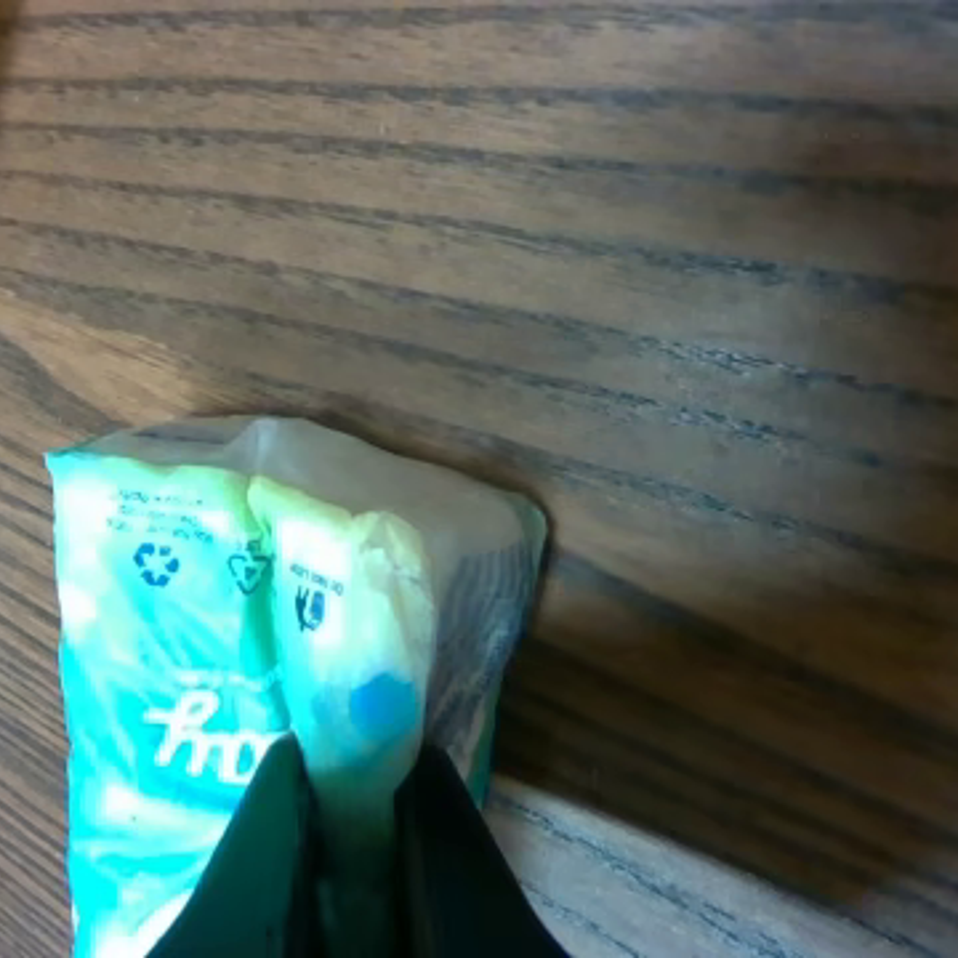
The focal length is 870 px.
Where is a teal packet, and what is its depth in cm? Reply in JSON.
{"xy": [296, 570], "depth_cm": 8.6}
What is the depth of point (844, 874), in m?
0.085
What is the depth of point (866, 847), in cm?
8.4
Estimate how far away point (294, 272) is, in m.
0.101
